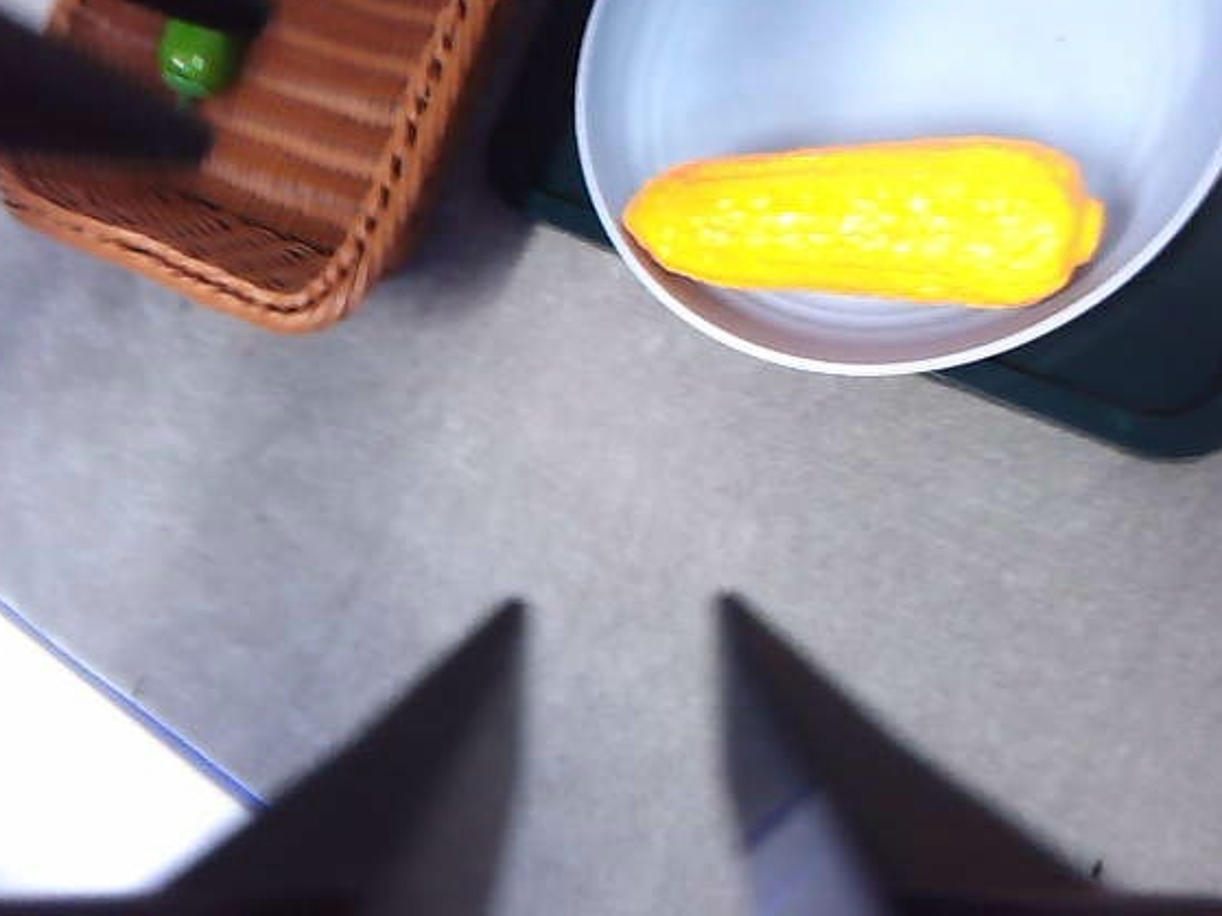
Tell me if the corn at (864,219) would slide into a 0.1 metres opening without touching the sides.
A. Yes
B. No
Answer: A
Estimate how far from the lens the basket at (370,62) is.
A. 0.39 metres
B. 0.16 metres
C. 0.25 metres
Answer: A
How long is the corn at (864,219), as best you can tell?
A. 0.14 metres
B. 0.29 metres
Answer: A
